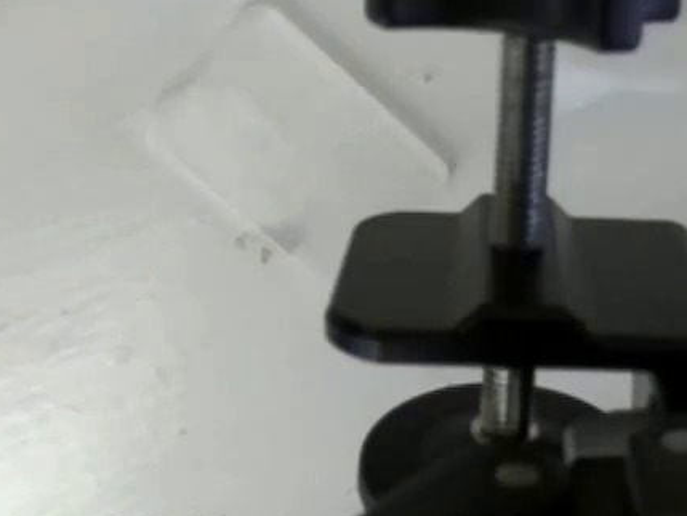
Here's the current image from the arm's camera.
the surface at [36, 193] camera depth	23.3cm
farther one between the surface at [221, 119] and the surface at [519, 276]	The surface at [221, 119]
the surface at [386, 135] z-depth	22.9cm
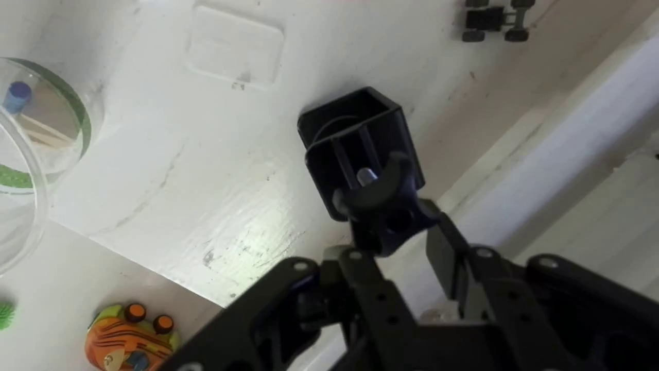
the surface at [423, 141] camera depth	26.3cm
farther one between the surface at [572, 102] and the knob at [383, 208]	The surface at [572, 102]
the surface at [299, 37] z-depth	22.2cm
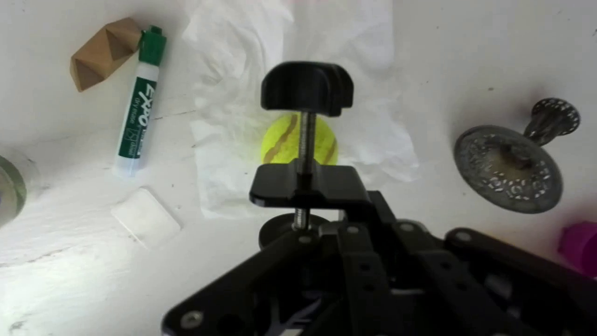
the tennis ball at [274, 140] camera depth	25.8cm
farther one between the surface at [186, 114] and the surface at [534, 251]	The surface at [534, 251]
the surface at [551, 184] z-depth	27.5cm
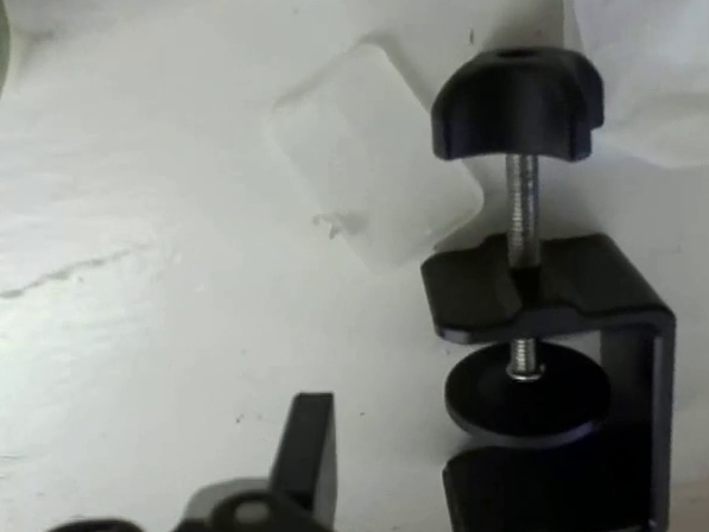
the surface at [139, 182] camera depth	22.0cm
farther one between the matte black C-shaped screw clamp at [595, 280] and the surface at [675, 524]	The surface at [675, 524]
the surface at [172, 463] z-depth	25.5cm
